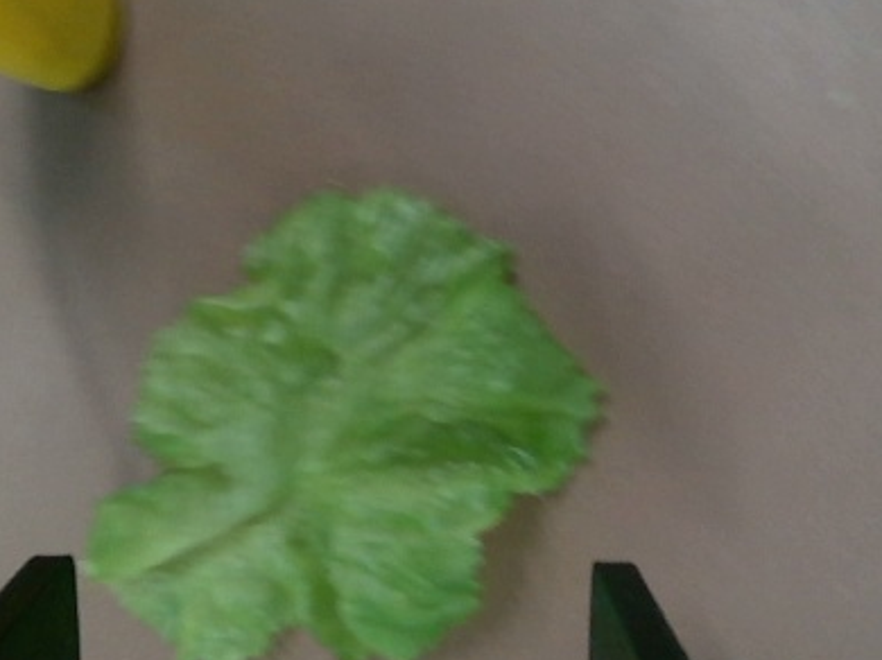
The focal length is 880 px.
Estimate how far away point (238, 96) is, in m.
0.266
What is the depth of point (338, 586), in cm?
22.3
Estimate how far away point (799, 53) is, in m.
0.195
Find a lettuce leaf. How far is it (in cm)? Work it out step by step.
Pixel: (349, 439)
Endpoints: (188, 308), (481, 587)
Apparent size = √((481 − 188)² + (587 − 308)²) = 405 px
Physical size ≈ 11.0 cm
Depth = focal length × physical size / apparent size = 880 × 11.0 / 405 = 23.9 cm
